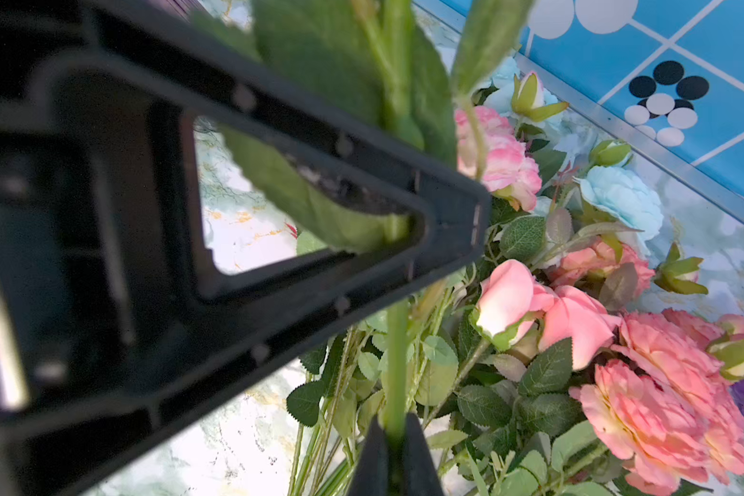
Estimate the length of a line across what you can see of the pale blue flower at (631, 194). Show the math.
Real size ≈ 3.2 cm
Edge pixels: (613, 215), (643, 182)
Size in pixels = sqrt((643 - 613)^2 + (215 - 182)^2) = 45 px
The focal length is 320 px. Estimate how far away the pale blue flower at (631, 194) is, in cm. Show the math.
Distance = focal length * real size / size in pixels = 320 * 3.2 / 45 = 22.8 cm
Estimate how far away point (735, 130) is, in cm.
31.8
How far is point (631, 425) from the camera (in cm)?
19.6
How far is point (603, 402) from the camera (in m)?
0.22
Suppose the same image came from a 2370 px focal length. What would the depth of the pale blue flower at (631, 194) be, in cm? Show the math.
Distance = focal length * real size / size in pixels = 2370 * 3.2 / 45 = 168.5 cm
